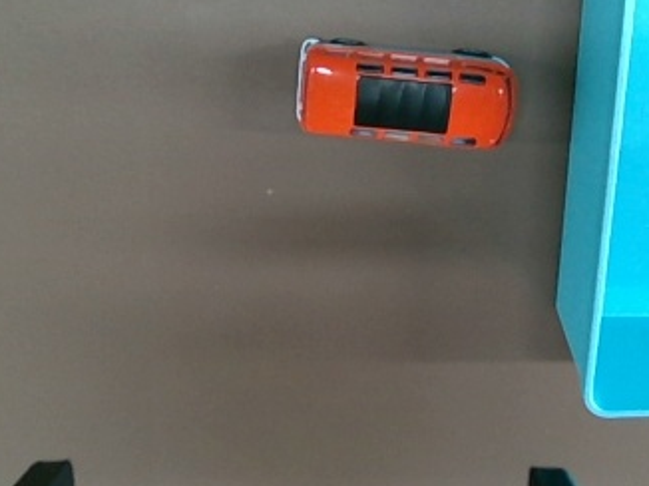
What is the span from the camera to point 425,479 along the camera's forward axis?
55.6 cm

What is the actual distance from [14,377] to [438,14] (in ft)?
1.208

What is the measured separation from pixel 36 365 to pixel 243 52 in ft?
0.839

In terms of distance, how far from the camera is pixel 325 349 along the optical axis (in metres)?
0.522

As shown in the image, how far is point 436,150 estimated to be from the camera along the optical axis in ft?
1.549

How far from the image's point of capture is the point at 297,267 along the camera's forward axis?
502 mm

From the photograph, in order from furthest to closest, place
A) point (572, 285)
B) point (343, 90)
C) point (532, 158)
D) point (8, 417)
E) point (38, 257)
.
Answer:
1. point (8, 417)
2. point (38, 257)
3. point (532, 158)
4. point (572, 285)
5. point (343, 90)

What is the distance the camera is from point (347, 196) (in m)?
0.484

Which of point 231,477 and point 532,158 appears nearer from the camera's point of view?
point 532,158

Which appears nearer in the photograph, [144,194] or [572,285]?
[572,285]

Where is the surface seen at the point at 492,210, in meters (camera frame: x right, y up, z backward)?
(0.107, 0.021, -0.485)

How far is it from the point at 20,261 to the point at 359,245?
0.717 ft

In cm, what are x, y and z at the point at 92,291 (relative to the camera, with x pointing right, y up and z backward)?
(-15.1, -3.1, -51.2)

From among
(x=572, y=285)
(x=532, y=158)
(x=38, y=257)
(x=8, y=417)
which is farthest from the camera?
(x=8, y=417)

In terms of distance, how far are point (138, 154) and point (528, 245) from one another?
0.253m

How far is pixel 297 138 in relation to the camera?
472mm

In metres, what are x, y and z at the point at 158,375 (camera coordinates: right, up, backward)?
(-0.112, -0.089, -0.532)

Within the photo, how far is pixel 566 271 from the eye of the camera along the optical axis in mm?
459

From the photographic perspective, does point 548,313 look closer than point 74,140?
No

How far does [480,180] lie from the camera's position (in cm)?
47.8

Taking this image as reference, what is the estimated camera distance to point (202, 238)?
1.629 ft

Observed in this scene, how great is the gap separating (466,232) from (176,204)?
0.185 meters

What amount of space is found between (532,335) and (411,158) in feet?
0.487
